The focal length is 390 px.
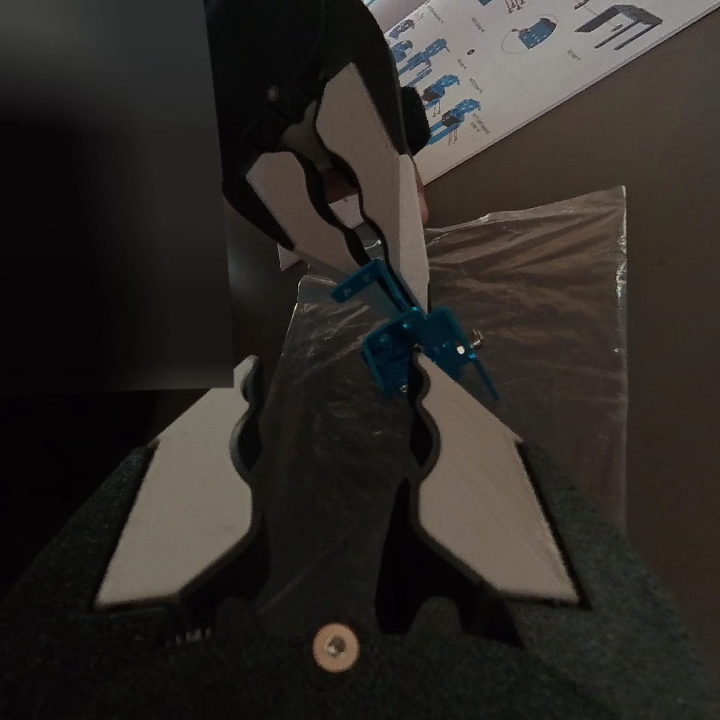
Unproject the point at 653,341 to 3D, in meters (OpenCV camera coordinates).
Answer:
(0.112, -0.005, 0.159)

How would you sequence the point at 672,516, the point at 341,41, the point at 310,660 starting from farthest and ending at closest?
the point at 341,41, the point at 672,516, the point at 310,660

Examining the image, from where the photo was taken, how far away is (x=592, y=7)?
27.2 centimetres

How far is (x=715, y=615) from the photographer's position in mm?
113

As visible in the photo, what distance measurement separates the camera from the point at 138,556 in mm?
62

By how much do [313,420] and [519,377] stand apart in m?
0.105

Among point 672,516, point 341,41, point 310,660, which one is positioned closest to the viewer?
point 310,660

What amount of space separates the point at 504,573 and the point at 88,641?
2.51 inches

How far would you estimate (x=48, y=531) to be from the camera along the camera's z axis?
20.6 centimetres

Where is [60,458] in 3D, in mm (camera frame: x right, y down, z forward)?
(-182, 61, 223)

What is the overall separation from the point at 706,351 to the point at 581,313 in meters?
0.044

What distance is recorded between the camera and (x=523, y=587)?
6.0cm

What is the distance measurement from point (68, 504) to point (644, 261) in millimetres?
325

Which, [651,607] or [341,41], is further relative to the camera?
[341,41]

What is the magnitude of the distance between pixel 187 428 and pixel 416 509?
0.058 m

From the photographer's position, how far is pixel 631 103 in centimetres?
22.3

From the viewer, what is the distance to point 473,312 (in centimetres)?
20.2

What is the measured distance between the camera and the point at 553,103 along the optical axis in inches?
9.74

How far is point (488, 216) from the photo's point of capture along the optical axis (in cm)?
22.8

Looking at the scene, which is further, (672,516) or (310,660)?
(672,516)

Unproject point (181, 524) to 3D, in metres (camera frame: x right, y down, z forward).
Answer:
(-0.033, 0.031, 0.068)

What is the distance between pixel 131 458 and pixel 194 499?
0.070 feet
